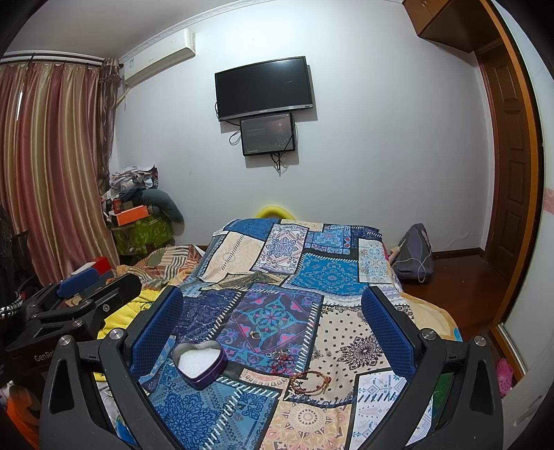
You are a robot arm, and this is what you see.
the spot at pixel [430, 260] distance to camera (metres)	1.248
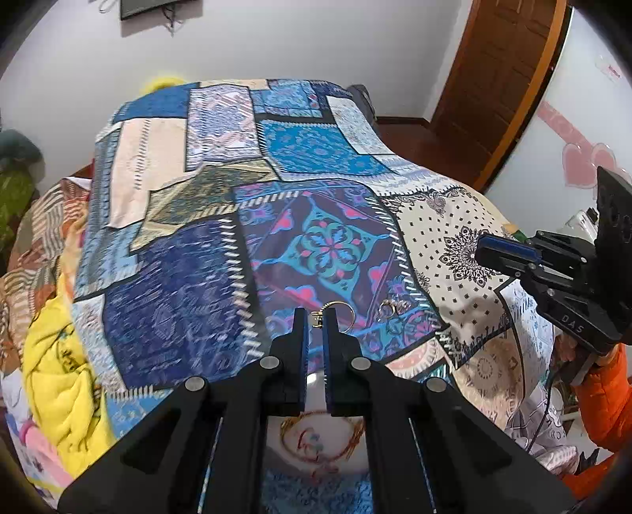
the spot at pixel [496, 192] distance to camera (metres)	1.014
